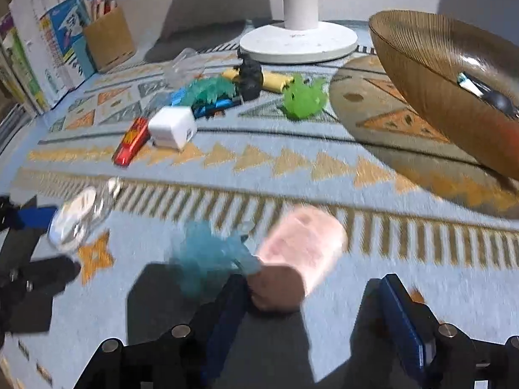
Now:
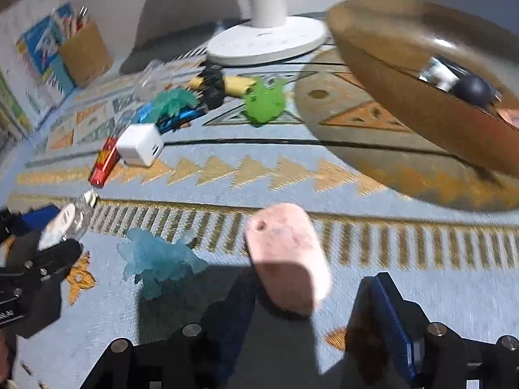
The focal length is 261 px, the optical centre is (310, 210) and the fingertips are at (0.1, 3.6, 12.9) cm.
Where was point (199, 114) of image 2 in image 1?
[234, 104]
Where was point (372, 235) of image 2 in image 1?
[409, 231]
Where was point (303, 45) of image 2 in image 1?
[336, 50]
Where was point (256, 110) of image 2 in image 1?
[295, 106]
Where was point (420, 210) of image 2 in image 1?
[451, 211]
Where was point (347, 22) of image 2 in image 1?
[388, 30]
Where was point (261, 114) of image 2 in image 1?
[300, 110]
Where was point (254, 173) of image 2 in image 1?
[293, 164]
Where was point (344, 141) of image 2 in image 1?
[380, 143]
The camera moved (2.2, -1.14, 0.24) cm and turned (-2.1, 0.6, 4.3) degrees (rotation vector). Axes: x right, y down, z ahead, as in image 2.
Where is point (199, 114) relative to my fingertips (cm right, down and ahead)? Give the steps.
In image 1: (234, 104)
Lens distortion: too large to triangulate
Estimated depth ≈ 20.6 cm
Right of the camera ≈ -10.0 cm
Down from the camera ≈ -8.6 cm
From the fingertips = (right, down, depth) - fingertips = (-10.0, -8.6, 20.6) - (0.1, 3.6, 12.9) = (-10.1, -12.2, 7.7) cm
Between the fingers? no
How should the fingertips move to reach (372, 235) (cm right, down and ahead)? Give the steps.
In image 1: (409, 231)
Lens distortion: too large to triangulate
Estimated depth ≈ 14.1 cm
Right of the camera = (x - centre x) * depth / focal length = (372 - 310) * 14.1 / 261 = 3.3 cm
Down from the camera = (y - centre y) * depth / focal length = (235 - 210) * 14.1 / 261 = 1.4 cm
From the fingertips = (right, down, depth) - fingertips = (3.3, 1.4, 14.1) - (0.1, 3.6, 12.9) = (3.2, -2.2, 1.2) cm
Between the fingers? no
